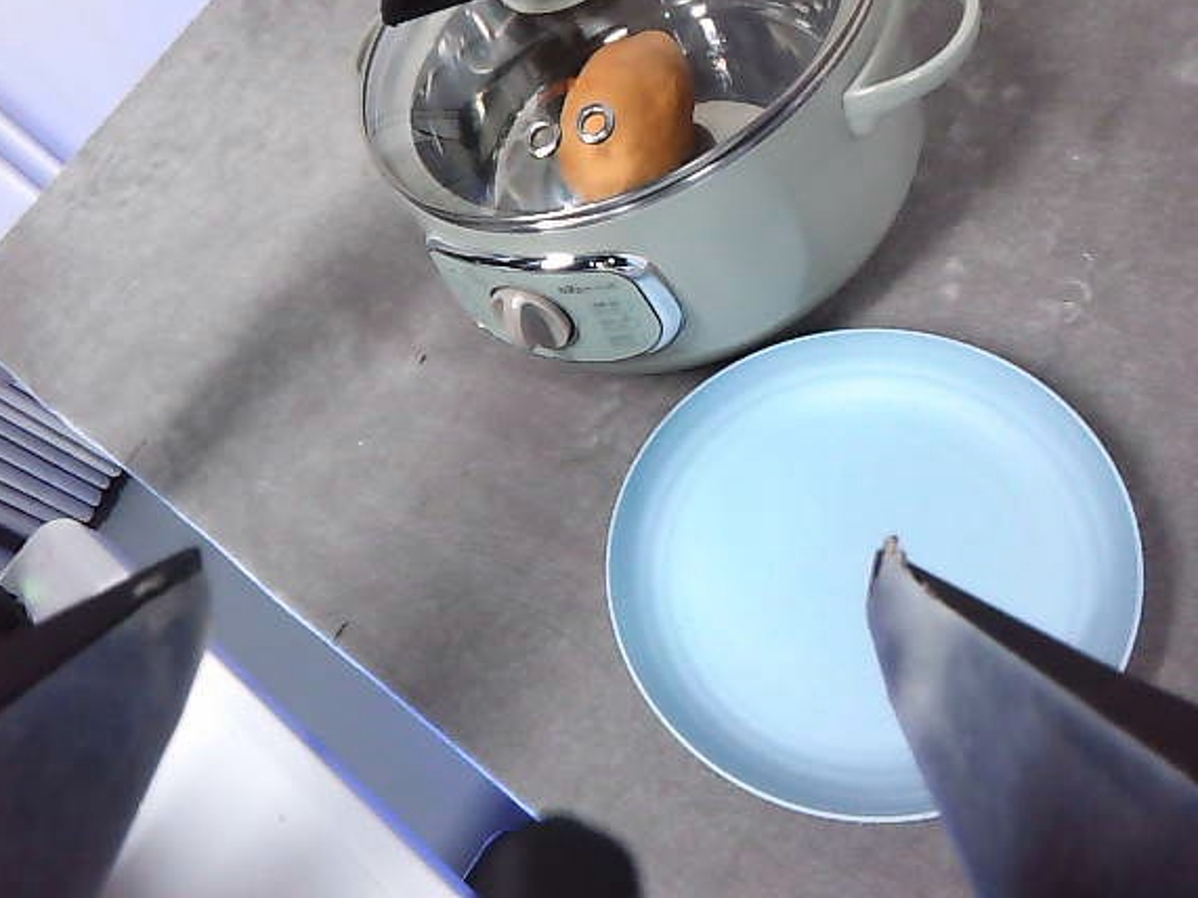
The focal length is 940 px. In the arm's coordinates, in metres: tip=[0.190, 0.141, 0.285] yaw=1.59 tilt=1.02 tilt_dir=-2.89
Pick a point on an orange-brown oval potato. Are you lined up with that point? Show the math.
Orange-brown oval potato: at (624, 110)
Where the gripper would land if it went straight down: (806, 870)
Error right in the picture: about -0.020 m
Error up in the picture: about 0.293 m
Picture right, in the arm's axes = (cos(yaw), sin(yaw)) = (cos(1.59), sin(1.59)) = (-0.019, 1.000)
Picture up, in the arm's axes = (-sin(yaw), cos(yaw)) = (-1.000, -0.019)
Move = error right * picture right + error up * picture up = -0.020 * (-0.019, 1.000) + 0.293 * (-1.000, -0.019) = (-0.293, -0.026) m
Target = tip + move = (0.190, 0.141) + (-0.293, -0.026) = (-0.103, 0.115) m
Length of the move = sqrt((-0.293)^2 + (-0.026)^2) = 0.294 m
Lined up (within 0.02 m)? 0.294 >= 0.02, so no
